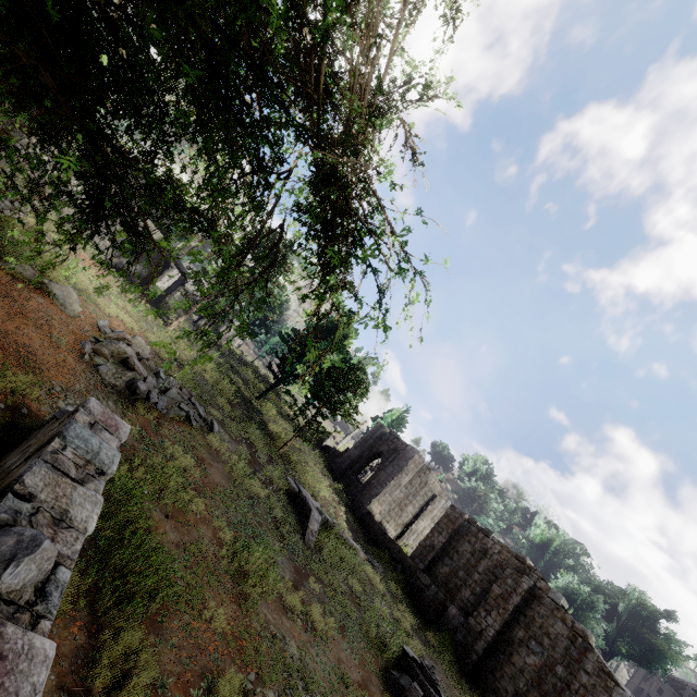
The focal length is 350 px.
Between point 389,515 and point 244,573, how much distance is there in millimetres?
20386

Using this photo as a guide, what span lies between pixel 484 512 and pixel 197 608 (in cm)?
7561

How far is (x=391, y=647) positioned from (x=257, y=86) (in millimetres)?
15536

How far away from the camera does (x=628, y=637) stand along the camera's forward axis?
142 ft

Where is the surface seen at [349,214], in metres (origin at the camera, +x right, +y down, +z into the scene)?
(0.00, -0.78, 2.03)

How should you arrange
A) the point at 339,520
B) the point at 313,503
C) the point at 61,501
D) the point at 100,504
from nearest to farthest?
the point at 61,501 < the point at 100,504 < the point at 313,503 < the point at 339,520

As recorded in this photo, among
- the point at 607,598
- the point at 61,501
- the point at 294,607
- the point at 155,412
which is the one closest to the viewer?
the point at 61,501

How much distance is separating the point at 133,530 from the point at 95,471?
4461 millimetres

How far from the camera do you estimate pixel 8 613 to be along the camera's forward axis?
2.08 meters

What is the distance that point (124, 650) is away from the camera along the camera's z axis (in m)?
5.20

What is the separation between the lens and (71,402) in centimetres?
873

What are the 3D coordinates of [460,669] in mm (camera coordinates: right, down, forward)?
(5112, 14689, 15961)

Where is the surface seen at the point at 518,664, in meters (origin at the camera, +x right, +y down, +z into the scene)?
(7.55, 14.02, 15.45)

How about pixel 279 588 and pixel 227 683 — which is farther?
pixel 279 588

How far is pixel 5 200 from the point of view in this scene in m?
13.0

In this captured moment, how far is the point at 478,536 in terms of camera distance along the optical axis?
2073 centimetres

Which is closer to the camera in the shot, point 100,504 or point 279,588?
point 100,504

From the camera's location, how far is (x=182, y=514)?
9.04 m

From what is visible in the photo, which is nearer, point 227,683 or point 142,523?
point 227,683

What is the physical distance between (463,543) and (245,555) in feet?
52.8

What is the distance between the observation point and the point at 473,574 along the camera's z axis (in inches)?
760

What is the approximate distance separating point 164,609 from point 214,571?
6.24ft

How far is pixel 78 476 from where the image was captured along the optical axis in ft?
12.1
